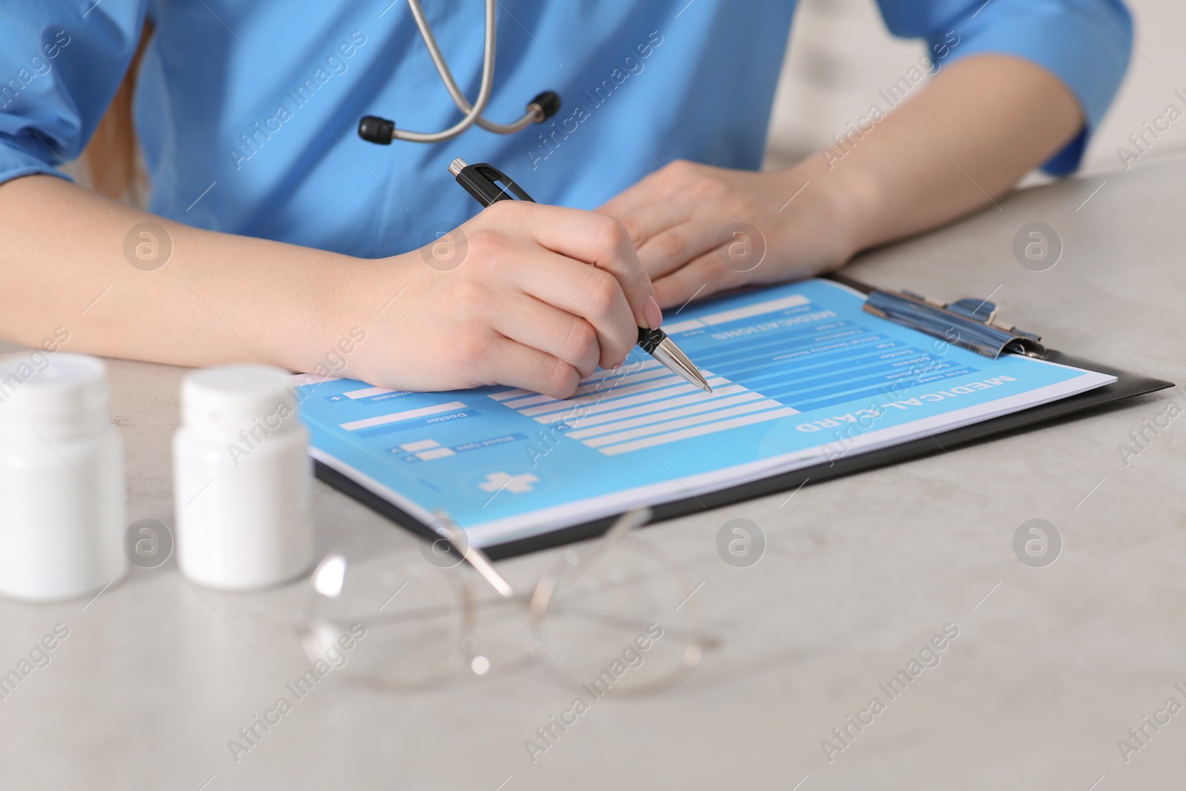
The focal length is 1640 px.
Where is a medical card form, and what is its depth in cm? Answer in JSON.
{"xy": [668, 422], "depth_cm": 59.2}
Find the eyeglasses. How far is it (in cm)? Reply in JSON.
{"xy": [497, 623], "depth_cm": 48.3}
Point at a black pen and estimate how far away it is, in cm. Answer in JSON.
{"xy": [494, 192], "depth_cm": 64.9}
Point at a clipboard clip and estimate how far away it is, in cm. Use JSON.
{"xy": [955, 322], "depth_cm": 67.0}
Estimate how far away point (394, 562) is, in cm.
51.1
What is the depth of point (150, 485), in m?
0.55
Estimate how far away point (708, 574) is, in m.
0.51
